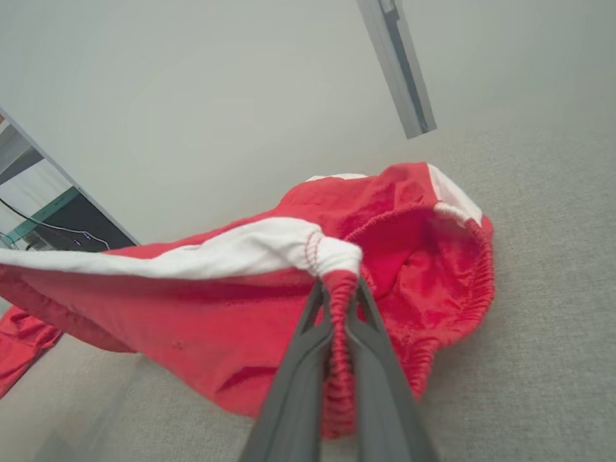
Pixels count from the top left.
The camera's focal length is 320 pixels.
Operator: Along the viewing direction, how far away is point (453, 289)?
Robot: That's 16.7 cm.
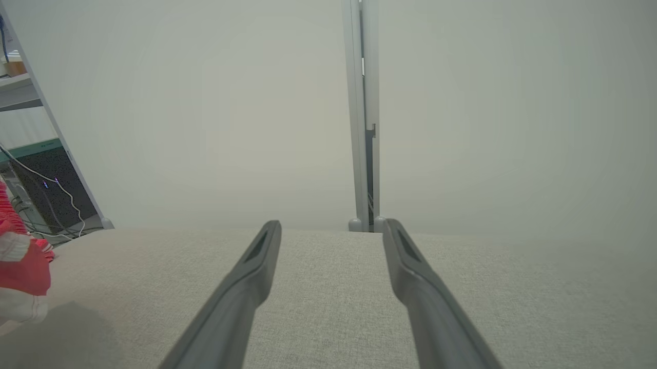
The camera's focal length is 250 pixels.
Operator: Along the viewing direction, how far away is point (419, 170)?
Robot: That's 65.0 cm.
